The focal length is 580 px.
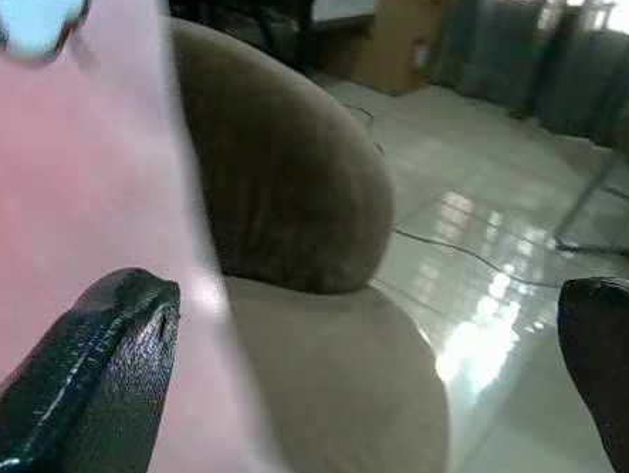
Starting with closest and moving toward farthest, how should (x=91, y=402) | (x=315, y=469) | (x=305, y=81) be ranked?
1. (x=91, y=402)
2. (x=315, y=469)
3. (x=305, y=81)

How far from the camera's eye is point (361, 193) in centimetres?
72.7

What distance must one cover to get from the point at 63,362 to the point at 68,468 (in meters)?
0.012

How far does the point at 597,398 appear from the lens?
0.303 feet

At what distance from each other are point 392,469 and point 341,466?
0.162 ft

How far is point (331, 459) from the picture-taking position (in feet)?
1.753

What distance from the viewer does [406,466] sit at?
21.39 inches

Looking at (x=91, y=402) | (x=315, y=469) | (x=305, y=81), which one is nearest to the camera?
(x=91, y=402)

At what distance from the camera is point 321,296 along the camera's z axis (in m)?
0.779

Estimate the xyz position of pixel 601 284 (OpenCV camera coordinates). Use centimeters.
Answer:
(4.7, 0.8, 9.2)

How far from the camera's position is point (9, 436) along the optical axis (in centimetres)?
6.0

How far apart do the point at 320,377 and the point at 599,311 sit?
0.555m

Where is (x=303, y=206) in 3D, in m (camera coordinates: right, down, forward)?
(-0.014, -0.038, 0.740)

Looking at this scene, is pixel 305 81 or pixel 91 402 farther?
pixel 305 81

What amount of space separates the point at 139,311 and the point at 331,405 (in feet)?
1.770

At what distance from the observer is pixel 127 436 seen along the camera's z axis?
8.0 centimetres

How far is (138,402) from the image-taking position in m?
0.084

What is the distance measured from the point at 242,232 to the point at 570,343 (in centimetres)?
68.0

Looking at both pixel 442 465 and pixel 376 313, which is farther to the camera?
pixel 376 313

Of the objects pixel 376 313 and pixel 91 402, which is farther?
pixel 376 313

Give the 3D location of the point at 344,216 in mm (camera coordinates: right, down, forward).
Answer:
(38, -25, 731)

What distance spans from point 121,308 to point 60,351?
0.011 meters

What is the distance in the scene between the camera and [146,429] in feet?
0.296
